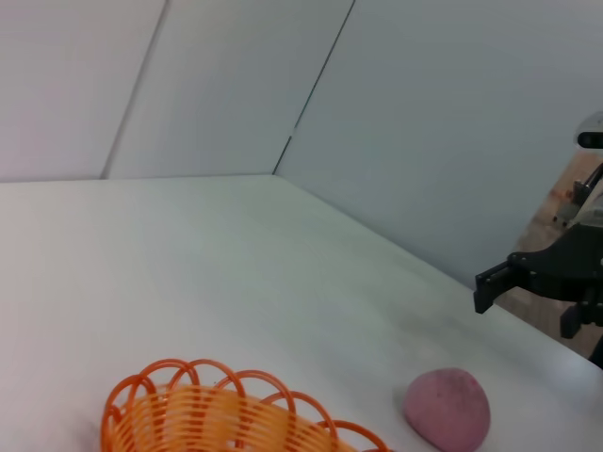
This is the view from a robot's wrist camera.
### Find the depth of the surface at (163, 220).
56.4 centimetres.

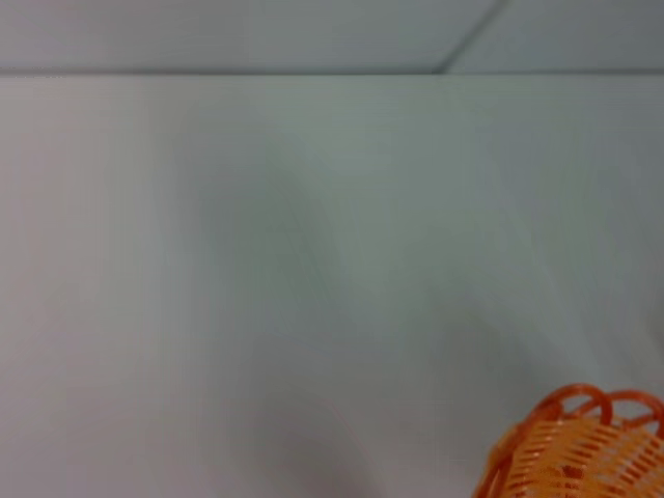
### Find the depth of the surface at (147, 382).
28.6 centimetres.

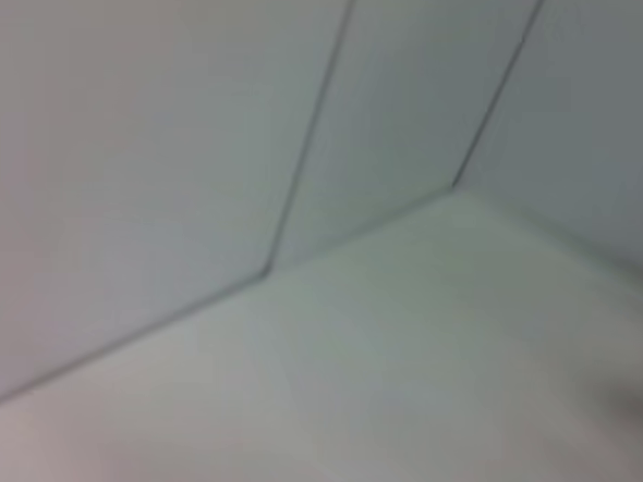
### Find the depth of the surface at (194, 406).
42.4 centimetres.

